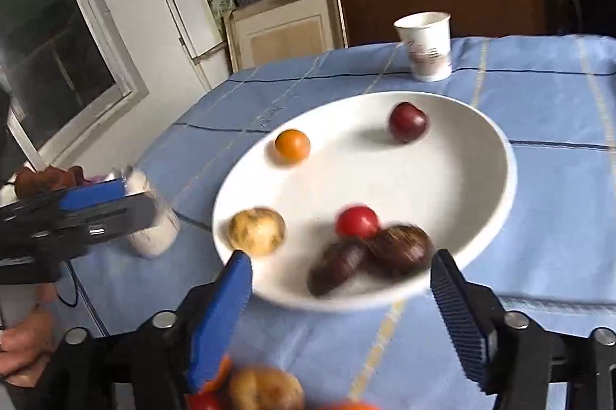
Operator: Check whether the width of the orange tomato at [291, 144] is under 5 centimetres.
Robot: Yes
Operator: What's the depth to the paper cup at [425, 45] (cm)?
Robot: The paper cup at [425, 45] sits about 39.3 centimetres away.
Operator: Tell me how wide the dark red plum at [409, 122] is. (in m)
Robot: 0.038 metres or so.
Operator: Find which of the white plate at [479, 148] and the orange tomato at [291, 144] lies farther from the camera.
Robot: It's the orange tomato.
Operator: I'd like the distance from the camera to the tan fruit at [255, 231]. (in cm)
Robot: It's 23.2 centimetres away.
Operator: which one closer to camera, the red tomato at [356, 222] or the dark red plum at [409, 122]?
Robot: The red tomato is nearer.
